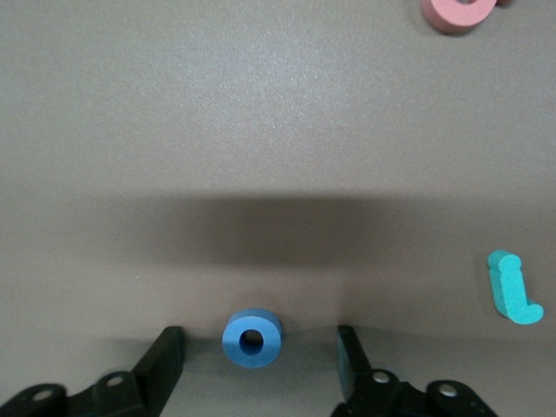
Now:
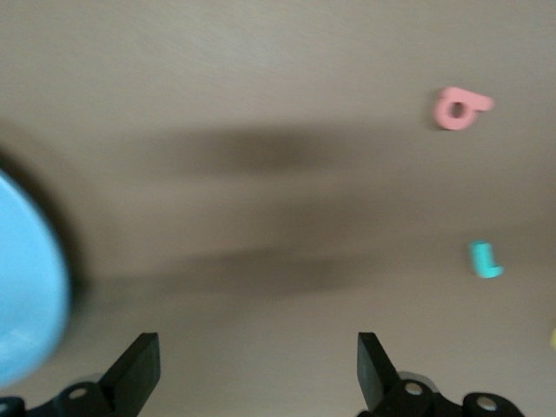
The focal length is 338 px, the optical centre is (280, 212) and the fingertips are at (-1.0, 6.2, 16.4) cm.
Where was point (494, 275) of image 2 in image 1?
[532, 321]
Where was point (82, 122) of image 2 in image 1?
out of view
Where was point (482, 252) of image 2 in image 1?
[509, 272]
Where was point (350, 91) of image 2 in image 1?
out of view
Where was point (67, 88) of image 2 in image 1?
out of view
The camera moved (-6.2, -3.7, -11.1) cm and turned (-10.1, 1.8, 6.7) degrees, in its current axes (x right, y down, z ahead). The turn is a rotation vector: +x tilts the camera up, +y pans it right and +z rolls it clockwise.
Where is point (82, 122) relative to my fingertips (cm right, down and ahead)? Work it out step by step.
Same point in image 1: out of view, so can't triangulate
Depth ≈ 20.7 cm
Right of the camera ≈ -12.3 cm
Down from the camera ≈ -5.5 cm
Offset = (right, down, depth) - fingertips = (-12.3, -5.5, 20.7) - (-1.0, 6.2, 16.4) = (-11.3, -11.7, 4.3) cm
Would closing now pinch that exact spot? no
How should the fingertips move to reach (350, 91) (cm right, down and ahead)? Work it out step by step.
Same point in image 1: out of view, so can't triangulate
Depth ≈ 21.2 cm
Right of the camera = (x - centre x) × depth / focal length = (350 - 280) × 21.2 / 338 = 4.4 cm
Down from the camera = (y - centre y) × depth / focal length = (91 - 212) × 21.2 / 338 = -7.6 cm
Offset = (right, down, depth) - fingertips = (4.4, -7.6, 21.2) - (-1.0, 6.2, 16.4) = (5.4, -13.8, 4.8) cm
Would closing now pinch that exact spot? no
